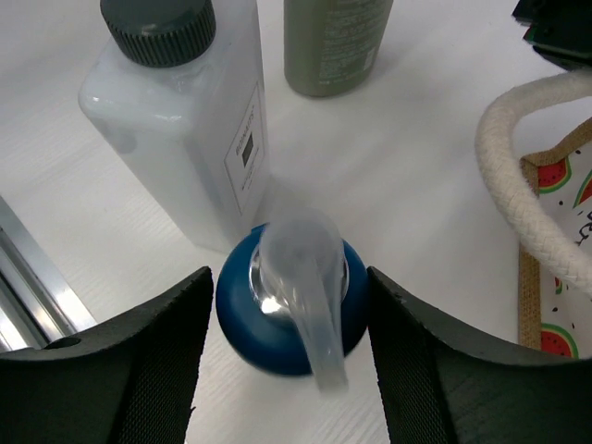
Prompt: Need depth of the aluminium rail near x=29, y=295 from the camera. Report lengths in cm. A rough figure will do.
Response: 26cm

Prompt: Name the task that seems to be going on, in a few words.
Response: Grasping a spray bottle

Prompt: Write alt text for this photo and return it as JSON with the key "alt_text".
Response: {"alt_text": "Black gripper fingers around a blue bottle with a white nozzle on a pale table, near other containers and a bag with a watermelon print"}

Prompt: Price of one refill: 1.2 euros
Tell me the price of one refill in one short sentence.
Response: One refill costs 1.2 euros.

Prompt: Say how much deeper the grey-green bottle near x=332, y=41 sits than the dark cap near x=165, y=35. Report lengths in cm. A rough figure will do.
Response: 14cm

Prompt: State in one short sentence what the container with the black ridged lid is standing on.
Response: It is standing on a pale tabletop.

